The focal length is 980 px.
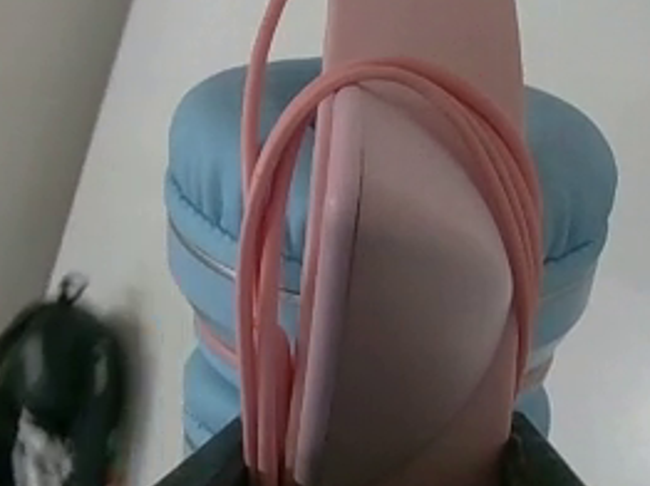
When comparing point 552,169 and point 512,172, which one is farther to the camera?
point 552,169

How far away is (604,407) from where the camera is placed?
0.372 meters

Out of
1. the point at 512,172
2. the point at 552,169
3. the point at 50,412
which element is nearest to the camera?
the point at 512,172

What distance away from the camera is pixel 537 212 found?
0.427 feet

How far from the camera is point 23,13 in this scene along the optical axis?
0.910 m

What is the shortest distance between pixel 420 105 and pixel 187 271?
0.184 ft

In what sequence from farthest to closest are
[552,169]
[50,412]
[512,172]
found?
[50,412], [552,169], [512,172]

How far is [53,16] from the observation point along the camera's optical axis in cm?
92.3

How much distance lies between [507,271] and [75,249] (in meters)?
0.762

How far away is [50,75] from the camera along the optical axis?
925mm

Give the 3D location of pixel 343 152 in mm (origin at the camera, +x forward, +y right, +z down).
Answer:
(120, 3, -11)

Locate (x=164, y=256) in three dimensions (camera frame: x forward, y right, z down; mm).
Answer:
(715, -113, 11)

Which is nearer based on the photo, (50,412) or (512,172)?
(512,172)

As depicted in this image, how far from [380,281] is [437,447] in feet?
0.079

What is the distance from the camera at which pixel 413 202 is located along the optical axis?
119 mm

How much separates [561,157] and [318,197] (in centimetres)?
4.9

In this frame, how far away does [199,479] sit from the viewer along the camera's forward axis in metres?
0.111

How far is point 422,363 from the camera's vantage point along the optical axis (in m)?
0.122

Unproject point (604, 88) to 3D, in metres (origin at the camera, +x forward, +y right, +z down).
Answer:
(0.417, 0.121, -0.067)

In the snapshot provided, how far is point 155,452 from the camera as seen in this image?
0.652 metres

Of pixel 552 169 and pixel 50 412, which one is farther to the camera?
pixel 50 412
